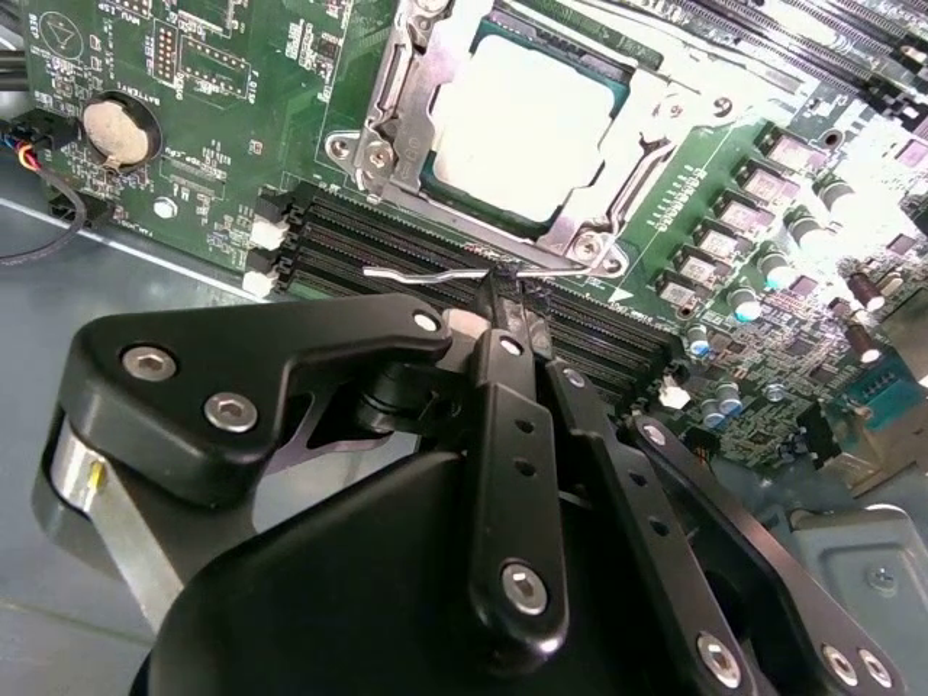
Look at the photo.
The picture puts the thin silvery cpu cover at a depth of 15.3 cm.
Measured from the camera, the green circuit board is 17.0 cm away.
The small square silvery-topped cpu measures 4.8 cm across.
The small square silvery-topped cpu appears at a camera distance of 15.6 cm.
